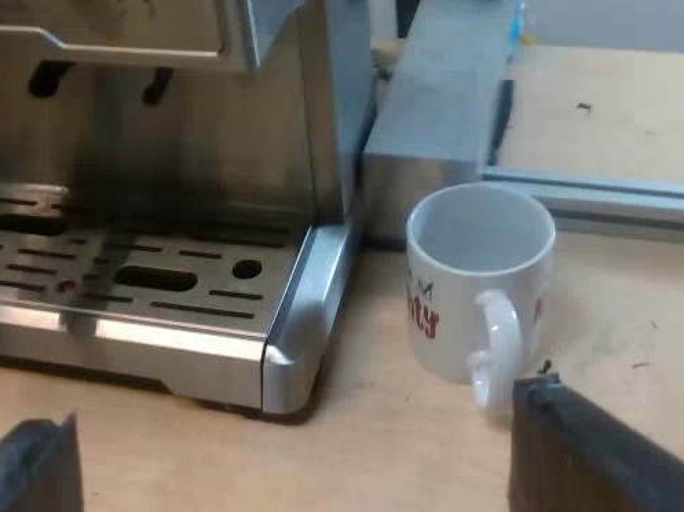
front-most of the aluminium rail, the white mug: white mug
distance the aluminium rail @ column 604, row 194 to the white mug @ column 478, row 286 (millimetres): 189
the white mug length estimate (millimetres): 122
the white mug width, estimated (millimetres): 77
